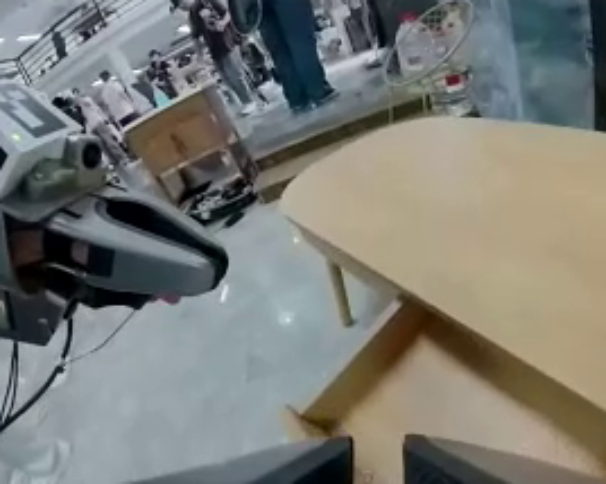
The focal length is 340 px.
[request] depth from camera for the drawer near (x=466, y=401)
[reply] about 34.6 centimetres
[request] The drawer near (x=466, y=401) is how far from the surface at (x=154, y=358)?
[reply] about 128.1 centimetres
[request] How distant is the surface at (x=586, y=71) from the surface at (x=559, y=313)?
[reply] about 163.7 centimetres
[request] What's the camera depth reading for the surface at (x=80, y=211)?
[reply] about 20.6 centimetres
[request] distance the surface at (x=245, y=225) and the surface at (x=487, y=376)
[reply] about 176.3 centimetres
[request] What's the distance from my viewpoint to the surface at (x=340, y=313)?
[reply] about 98.8 centimetres
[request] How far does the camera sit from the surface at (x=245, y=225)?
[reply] about 200.5 centimetres
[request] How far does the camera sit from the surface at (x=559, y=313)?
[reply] about 25.8 centimetres
